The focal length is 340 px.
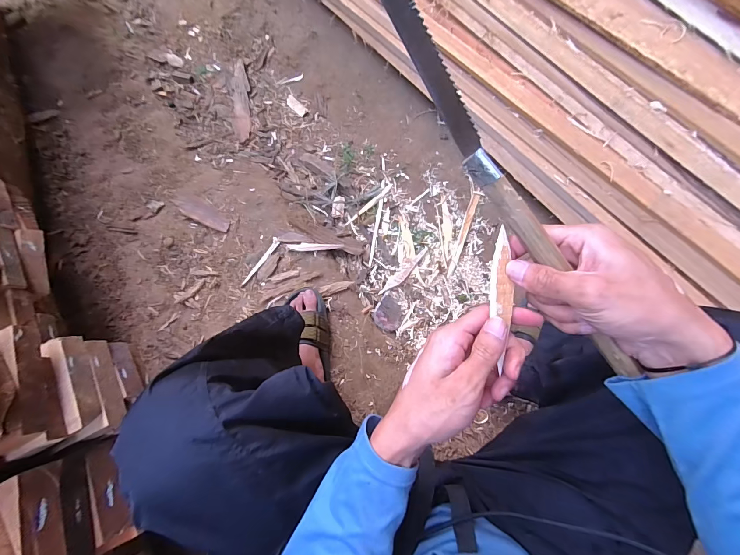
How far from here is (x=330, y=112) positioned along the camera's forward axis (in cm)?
97.9

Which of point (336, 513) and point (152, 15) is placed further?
point (152, 15)

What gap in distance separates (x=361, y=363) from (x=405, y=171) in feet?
1.642

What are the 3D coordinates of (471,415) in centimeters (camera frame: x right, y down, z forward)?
(7.6, 10.4, 25.5)

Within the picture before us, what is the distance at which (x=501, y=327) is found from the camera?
10.45 inches

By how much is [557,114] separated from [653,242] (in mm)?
271

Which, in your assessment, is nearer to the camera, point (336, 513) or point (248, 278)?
point (336, 513)

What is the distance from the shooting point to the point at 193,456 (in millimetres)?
256

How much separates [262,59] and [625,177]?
40.20 inches

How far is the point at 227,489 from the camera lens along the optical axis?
0.275 metres

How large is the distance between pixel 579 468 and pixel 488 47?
2.322 feet

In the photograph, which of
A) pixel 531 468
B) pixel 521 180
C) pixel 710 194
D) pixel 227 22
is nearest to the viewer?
pixel 531 468

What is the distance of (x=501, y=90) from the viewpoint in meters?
0.631

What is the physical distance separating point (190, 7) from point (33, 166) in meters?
0.705

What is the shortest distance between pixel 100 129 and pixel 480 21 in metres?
1.013

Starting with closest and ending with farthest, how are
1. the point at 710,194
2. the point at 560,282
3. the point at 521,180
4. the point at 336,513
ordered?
1. the point at 560,282
2. the point at 336,513
3. the point at 710,194
4. the point at 521,180

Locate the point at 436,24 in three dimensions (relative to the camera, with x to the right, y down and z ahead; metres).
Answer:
(0.134, -0.510, 0.684)

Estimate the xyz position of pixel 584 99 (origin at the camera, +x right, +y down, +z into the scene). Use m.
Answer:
(0.360, -0.299, 0.569)

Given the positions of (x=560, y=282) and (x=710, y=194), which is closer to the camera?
(x=560, y=282)

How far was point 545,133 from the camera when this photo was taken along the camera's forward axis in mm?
614

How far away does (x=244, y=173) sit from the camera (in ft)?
3.027

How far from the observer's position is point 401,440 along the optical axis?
0.873 ft

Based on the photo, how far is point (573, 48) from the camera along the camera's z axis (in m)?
0.550
